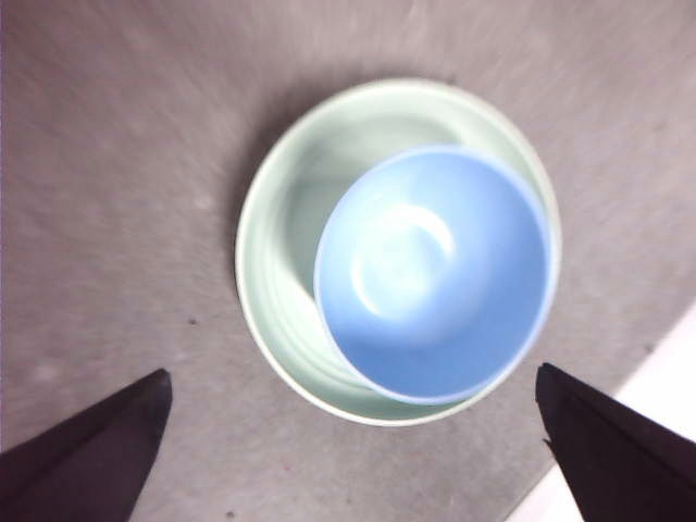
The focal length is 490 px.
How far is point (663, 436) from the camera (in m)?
0.086
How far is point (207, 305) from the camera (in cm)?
29.0
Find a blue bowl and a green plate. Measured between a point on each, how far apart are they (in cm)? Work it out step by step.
Blue bowl: at (433, 290), depth ≈ 31.9 cm
Green plate: at (371, 122), depth ≈ 29.2 cm
Difference across the image ≈ 10.9 cm
Depth difference = 31.9 - 29.2 = 2.7 cm
Straight-line distance = √(difference across the image² + depth difference²) = √(10.9² + 2.7²) = 11.2 cm
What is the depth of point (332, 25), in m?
0.292
